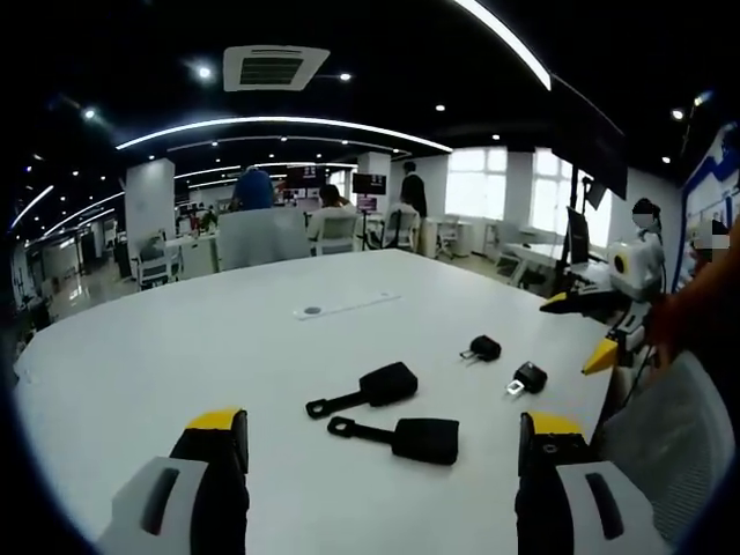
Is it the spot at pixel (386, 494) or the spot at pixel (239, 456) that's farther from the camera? The spot at pixel (386, 494).
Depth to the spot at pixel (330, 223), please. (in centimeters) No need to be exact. 251 cm.
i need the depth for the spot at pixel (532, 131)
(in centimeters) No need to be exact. 295 cm.
